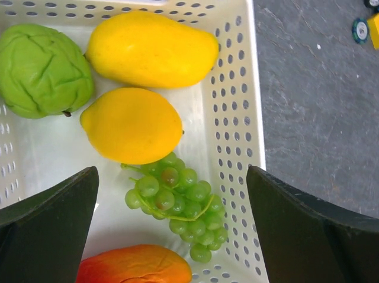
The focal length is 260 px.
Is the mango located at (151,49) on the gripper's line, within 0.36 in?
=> Nope.
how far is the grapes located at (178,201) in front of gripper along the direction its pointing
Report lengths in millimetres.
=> About 31 mm.
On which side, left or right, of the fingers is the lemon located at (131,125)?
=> Left.
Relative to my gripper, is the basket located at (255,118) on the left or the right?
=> Right.
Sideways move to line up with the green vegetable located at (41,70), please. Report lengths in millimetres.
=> Left: 86 mm.
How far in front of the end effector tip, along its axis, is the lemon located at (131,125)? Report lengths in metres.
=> About 0.059 m.
